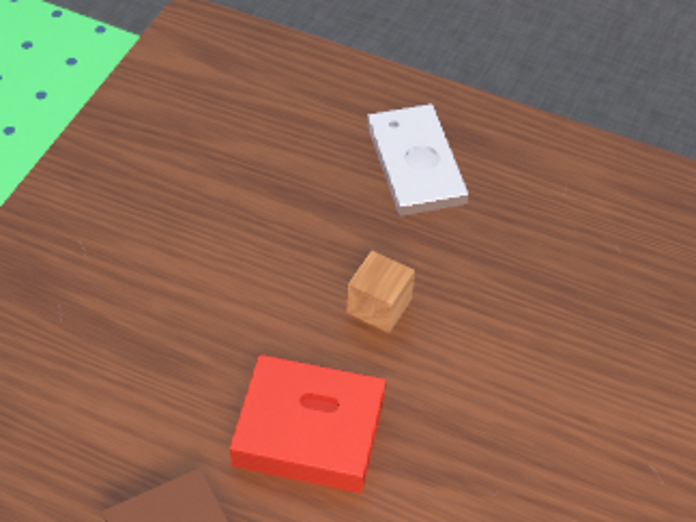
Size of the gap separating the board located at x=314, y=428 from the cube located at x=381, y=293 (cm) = 4.0
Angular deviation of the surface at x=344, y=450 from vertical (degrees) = 90
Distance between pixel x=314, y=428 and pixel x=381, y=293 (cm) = 8.3
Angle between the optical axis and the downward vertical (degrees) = 38
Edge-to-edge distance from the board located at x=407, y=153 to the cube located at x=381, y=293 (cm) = 4.8
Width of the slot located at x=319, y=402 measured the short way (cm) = 0.9
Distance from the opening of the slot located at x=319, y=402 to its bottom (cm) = 0.5
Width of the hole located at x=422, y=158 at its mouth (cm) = 2.0
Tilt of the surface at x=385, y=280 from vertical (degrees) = 90
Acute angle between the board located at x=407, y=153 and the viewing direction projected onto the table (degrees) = 16
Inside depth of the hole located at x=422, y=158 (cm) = 0.4
